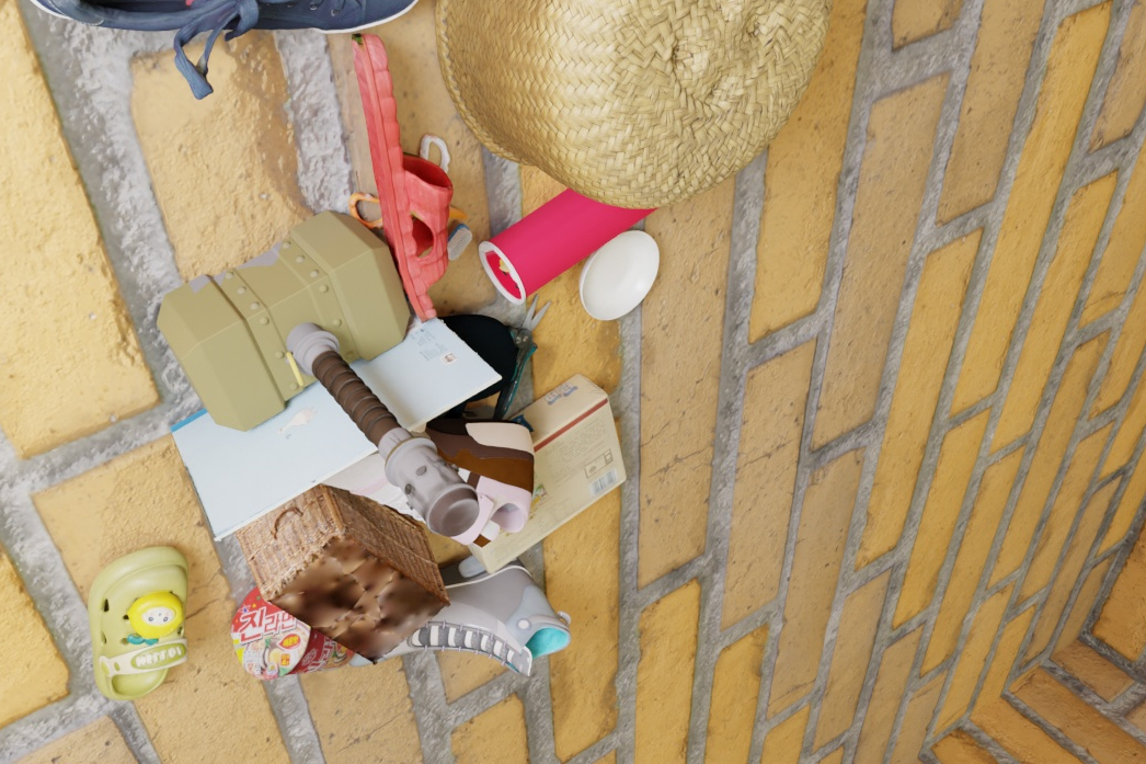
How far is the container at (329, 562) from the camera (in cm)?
99.7
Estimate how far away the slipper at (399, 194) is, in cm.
82.4
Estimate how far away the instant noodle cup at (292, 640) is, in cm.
106.2
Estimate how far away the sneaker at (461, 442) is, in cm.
95.2
